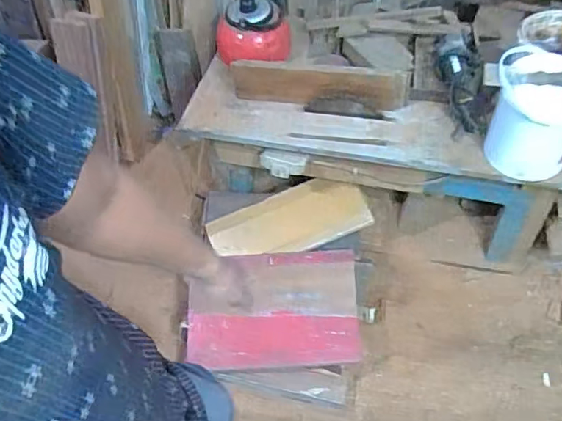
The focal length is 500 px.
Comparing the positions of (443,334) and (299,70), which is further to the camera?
(443,334)

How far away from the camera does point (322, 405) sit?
4.423 ft

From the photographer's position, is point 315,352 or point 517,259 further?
point 517,259

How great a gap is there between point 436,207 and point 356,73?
1.821ft

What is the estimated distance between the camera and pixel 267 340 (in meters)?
1.343

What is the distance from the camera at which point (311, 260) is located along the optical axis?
1375 millimetres

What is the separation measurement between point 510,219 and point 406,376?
0.528 meters

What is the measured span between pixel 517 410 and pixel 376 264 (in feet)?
1.807

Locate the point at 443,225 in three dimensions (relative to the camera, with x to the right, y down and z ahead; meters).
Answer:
(0.498, 0.046, 1.510)

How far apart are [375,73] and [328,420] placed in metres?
0.906

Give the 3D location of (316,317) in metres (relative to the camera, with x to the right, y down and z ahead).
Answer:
(0.098, 0.289, 1.345)

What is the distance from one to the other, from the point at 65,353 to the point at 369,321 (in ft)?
4.121

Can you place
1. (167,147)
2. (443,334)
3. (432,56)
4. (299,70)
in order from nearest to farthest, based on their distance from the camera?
(299,70), (432,56), (443,334), (167,147)

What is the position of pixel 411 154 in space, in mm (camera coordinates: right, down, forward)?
(302, -131, 1147)

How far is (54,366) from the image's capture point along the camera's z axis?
0.874ft

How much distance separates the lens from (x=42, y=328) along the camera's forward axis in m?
0.261

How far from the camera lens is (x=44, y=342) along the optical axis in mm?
261

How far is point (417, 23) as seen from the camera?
51.65 inches

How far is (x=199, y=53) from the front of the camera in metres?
1.825

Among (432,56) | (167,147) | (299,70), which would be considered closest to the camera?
(299,70)

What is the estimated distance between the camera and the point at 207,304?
1.341 m

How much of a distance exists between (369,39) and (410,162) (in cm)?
38.6

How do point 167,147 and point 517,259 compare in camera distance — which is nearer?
point 517,259
